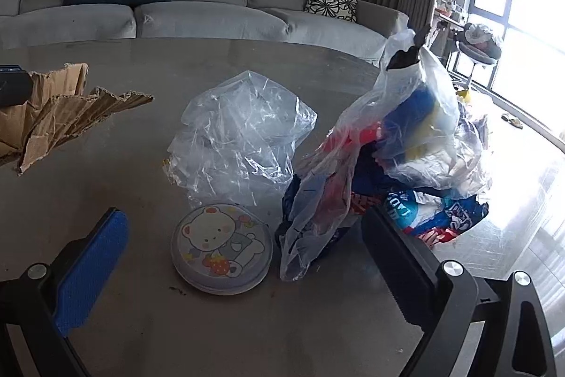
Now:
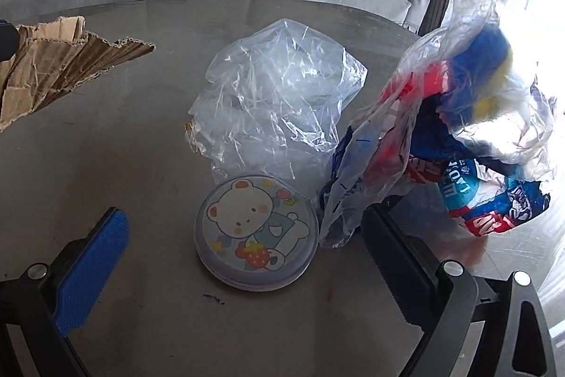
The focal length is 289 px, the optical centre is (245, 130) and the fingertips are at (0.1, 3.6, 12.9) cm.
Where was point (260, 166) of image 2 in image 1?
[227, 195]
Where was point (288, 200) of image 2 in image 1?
[248, 223]
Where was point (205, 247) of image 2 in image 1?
[179, 257]
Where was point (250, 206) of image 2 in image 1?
[216, 227]
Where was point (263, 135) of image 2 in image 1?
[230, 170]
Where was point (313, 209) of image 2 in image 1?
[269, 233]
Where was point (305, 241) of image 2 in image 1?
[260, 256]
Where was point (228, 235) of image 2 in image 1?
[197, 248]
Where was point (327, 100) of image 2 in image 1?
[283, 140]
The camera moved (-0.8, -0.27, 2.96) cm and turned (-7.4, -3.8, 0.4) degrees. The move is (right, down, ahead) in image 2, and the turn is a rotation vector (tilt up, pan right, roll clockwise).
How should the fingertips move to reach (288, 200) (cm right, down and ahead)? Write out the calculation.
Same point in image 1: (248, 223)
Lens distortion: small
Without the rotation = (248, 223) rotated by (7.4, 3.8, -0.4) degrees = (267, 183)
Parallax in x = 267 − 288 = -21 px
Pixels from centre = 267 − 245 = 22 px
Depth = (focal length × move right − pixels from centre × move ahead) ÷ parallax = (289 × (-0.8) − 22 × 2.96) ÷ (-21) = (-231.2 − 65.12) ÷ (-21) = -296.32 ÷ (-21) = 14.1 cm
Right of the camera = (x − centre x) × depth ÷ focal length = (288 − 245) × 14.1 ÷ 289 = 2.1 cm
Down from the camera = (y − centre y) × depth ÷ focal length = (200 − 130) × 14.1 ÷ 289 = 3.4 cm
Offset = (right, down, depth) − fingertips = (2.1, 3.4, 14.1) − (0.1, 3.6, 12.9) = (2.0, -0.2, 1.2) cm
If I closed now, would that point be between the fingertips? maybe
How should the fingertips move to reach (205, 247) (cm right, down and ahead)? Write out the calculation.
Same point in image 1: (179, 257)
Lens distortion: too large to triangulate
Depth ≈ 11.5 cm
Right of the camera ≈ -1.7 cm
Down from the camera ≈ 4.9 cm
Offset = (right, down, depth) − fingertips = (-1.7, 4.9, 11.5) − (0.1, 3.6, 12.9) = (-1.8, 1.3, -1.4) cm
If I closed now, would that point be between the fingertips? yes
